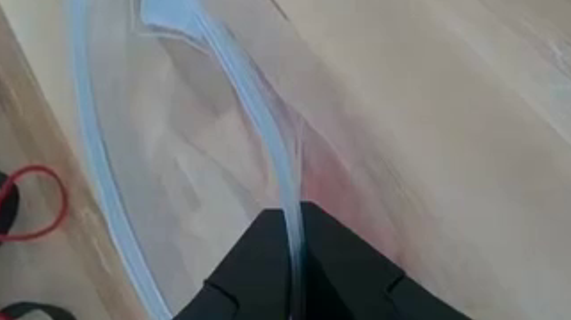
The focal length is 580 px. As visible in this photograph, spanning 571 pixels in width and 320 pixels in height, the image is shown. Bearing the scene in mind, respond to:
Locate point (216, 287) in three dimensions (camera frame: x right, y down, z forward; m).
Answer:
(-0.009, 0.016, 0.071)

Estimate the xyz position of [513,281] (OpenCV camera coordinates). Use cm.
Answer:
(8.1, 4.4, 21.8)

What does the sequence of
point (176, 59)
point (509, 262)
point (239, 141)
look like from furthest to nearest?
1. point (176, 59)
2. point (239, 141)
3. point (509, 262)

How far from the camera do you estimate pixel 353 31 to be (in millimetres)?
262

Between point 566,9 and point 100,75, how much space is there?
21.6cm

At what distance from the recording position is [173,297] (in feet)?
0.818

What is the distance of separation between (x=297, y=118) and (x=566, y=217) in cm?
11.1

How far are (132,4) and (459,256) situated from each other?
0.204 metres

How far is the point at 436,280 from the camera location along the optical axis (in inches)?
8.85

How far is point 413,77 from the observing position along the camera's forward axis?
0.249 meters

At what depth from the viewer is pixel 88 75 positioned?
29.5 centimetres

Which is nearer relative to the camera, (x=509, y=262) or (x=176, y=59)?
(x=509, y=262)

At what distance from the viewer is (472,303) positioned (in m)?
0.219

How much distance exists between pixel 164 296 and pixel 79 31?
0.504 feet

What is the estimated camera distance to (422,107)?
24.4 cm

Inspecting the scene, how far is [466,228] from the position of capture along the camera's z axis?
227 mm

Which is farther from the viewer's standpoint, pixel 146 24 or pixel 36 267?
pixel 146 24

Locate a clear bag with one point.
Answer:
[184,47]
